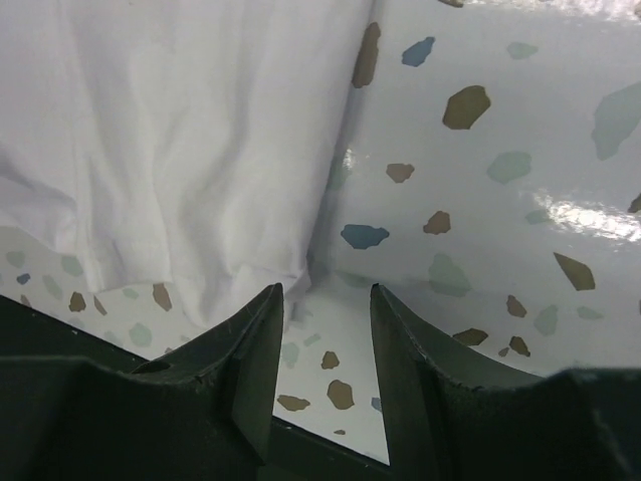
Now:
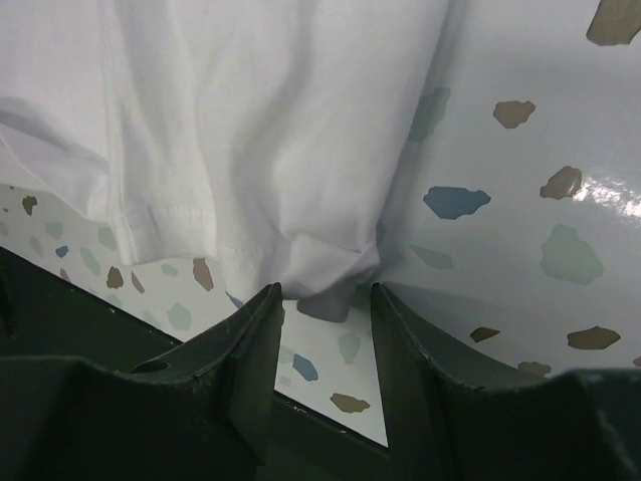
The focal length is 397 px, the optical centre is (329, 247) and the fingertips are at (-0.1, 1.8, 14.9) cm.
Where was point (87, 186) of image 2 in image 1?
[55, 222]
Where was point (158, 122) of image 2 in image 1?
[121, 172]
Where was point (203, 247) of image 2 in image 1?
[161, 274]
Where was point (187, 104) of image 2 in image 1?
[148, 160]
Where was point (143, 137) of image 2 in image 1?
[108, 183]
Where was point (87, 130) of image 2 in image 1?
[54, 172]
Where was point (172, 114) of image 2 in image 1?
[134, 167]
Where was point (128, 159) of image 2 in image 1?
[94, 202]
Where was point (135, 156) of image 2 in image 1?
[101, 199]
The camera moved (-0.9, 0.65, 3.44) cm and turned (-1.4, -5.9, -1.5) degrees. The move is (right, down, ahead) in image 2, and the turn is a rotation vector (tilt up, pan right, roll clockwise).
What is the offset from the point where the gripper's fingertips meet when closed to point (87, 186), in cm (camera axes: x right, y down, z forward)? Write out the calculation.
In image 1: (55, 222)
Lens distortion: small, but there's too little parallax to triangulate reliably
Estimated depth ~ 17.4 cm
Right of the camera = (x - centre x) * depth / focal length = (87 - 329) * 17.4 / 397 = -10.6 cm
Down from the camera = (y - centre y) * depth / focal length = (186 - 247) * 17.4 / 397 = -2.7 cm
Offset = (right, down, depth) - fingertips = (-10.6, -2.7, 17.4) - (-0.1, 1.8, 14.9) = (-10.5, -4.5, 2.5) cm
Would closing now pinch that exact spot? no
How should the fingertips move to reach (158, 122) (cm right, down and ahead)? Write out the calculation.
In image 1: (121, 172)
Lens distortion: small
Corrected for the turn = (121, 172) rotated by (1.4, 5.9, 1.5) degrees = (172, 161)
Shift in y = 161 - 122 = 39 px
Pixels from centre = 161 - 247 = -86 px
Depth = (focal length * move down - pixels from centre * move ahead) / shift = (397 * 0.65 - (-86) * 3.44) / 39 = (258.05 - (-295.84)) / 39 = 553.89 / 39 = 14.2 cm
Right of the camera = (x - centre x) * depth / focal length = (158 - 329) * 14.2 / 397 = -6.1 cm
Down from the camera = (y - centre y) * depth / focal length = (122 - 247) * 14.2 / 397 = -4.5 cm
Offset = (right, down, depth) - fingertips = (-6.1, -4.5, 14.2) - (-0.1, 1.8, 14.9) = (-6.0, -6.3, -0.7) cm
Would closing now pinch that exact spot? no
